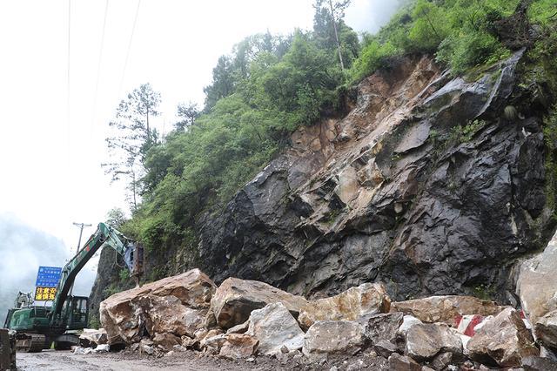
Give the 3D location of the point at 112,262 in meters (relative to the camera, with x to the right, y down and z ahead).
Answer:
(-13.73, 6.38, 29.48)

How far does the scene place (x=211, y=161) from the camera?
20156 millimetres

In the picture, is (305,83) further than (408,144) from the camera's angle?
Yes

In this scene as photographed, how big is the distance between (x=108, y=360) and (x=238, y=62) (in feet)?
106

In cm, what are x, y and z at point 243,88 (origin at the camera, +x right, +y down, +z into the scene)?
(-275, -756, 2775)

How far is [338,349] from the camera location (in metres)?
6.32

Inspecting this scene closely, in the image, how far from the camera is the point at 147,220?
76.5 ft

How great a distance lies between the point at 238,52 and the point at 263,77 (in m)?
20.8

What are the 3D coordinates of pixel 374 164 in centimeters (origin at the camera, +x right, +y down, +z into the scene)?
(347, -77, 1286)

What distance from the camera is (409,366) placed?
16.2 ft

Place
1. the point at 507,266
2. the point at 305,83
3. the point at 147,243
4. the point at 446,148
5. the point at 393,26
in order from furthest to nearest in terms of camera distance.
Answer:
the point at 393,26 > the point at 147,243 > the point at 305,83 > the point at 446,148 > the point at 507,266

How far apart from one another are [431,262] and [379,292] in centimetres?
298

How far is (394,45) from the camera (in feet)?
56.3

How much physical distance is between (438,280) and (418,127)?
5.38 m

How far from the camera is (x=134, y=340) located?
11000mm

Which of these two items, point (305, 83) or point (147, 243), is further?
point (147, 243)

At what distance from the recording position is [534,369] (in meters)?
4.13

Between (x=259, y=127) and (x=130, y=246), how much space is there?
906 cm

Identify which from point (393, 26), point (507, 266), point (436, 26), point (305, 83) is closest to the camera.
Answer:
point (507, 266)

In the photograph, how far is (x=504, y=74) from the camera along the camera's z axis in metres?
10.5

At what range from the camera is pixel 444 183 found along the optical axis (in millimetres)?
10625

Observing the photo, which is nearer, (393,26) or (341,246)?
(341,246)

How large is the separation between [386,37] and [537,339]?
26304 millimetres
